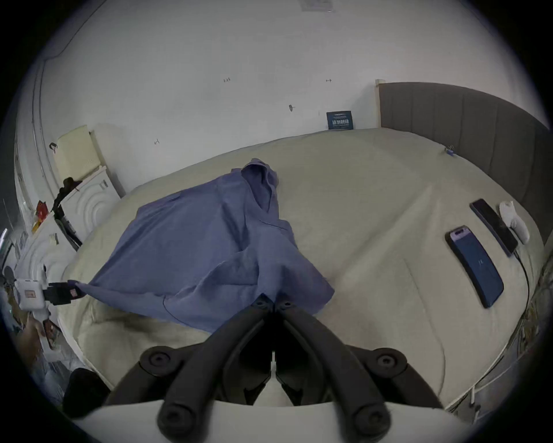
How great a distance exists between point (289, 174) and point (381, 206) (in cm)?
25.7

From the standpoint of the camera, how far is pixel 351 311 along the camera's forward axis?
0.15 m

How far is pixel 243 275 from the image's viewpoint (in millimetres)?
165

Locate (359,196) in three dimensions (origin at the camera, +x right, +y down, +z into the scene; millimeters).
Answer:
(163, -50, 297)

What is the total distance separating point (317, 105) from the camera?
2.763ft

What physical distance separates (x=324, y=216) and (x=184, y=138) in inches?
44.19

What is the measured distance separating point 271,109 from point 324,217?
2.975 feet

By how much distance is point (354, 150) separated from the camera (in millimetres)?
495

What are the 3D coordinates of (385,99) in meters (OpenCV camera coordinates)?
(0.648, -0.734, 0.649)

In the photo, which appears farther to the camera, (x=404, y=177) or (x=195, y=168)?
(x=195, y=168)

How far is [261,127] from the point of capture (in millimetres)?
926

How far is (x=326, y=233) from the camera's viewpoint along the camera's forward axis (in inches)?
9.73

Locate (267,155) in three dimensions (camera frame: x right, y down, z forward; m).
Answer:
(-0.038, -0.282, 0.654)

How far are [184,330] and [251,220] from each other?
0.18m

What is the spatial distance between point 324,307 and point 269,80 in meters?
1.11

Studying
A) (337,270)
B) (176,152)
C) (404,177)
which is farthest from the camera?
(176,152)

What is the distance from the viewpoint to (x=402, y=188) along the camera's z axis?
28.2cm

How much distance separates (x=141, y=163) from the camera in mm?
981

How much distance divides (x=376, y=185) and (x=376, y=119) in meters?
0.95

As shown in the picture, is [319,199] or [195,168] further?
[195,168]

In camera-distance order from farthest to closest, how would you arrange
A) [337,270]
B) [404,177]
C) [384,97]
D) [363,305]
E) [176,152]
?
[176,152] → [384,97] → [404,177] → [337,270] → [363,305]

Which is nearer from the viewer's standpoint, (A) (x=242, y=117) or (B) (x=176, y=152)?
(A) (x=242, y=117)

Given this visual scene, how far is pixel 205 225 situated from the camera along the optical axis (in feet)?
0.85
